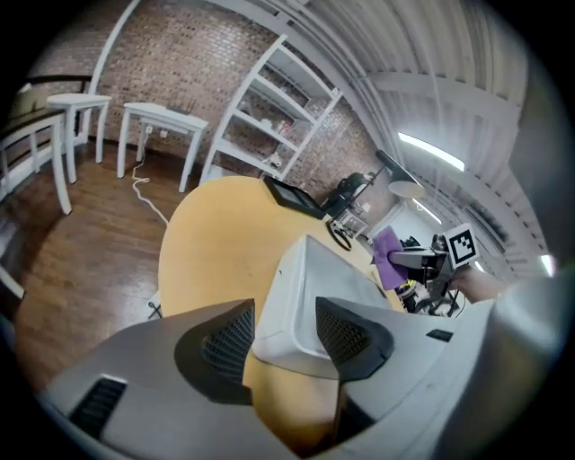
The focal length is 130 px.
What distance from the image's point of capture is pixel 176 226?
0.20m

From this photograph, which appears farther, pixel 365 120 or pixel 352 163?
pixel 352 163

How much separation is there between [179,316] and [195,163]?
2.41 metres

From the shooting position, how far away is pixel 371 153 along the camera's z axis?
111.17 inches

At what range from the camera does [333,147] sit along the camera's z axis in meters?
2.45

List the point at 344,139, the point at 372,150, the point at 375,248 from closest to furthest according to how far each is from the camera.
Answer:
the point at 375,248
the point at 344,139
the point at 372,150

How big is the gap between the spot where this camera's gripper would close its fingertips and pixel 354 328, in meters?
0.06

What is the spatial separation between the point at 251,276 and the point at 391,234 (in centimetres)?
31.5

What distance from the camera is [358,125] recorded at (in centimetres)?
224.4

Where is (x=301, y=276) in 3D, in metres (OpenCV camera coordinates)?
(0.017, 0.057, 0.154)

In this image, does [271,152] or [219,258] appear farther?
[271,152]

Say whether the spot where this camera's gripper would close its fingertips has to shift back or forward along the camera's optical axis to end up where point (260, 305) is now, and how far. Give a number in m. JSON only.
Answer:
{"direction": "forward", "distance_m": 0.078}

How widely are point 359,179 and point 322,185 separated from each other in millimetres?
882

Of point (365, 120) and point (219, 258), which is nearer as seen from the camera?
point (219, 258)

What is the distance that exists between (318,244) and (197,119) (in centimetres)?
186.3

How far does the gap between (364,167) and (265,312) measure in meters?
3.89

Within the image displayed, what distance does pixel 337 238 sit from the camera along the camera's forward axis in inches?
23.62

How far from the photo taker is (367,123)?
2213mm

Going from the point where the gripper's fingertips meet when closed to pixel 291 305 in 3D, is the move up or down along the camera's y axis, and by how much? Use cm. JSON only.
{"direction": "down", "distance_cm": 2.4}

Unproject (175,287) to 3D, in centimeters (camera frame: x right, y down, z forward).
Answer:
(-14.0, 7.5, 13.5)

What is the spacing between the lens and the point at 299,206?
22.83 inches

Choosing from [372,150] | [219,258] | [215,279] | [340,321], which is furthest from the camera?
[372,150]

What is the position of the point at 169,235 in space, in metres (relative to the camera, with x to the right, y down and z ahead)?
(-0.188, 0.012, 0.177)

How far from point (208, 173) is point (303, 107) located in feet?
5.88

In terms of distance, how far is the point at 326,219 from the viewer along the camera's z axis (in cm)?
78.6

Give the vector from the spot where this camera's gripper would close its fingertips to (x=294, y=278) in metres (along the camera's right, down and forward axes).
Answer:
(0.001, 0.009, 0.052)

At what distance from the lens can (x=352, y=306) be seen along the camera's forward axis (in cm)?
8.3
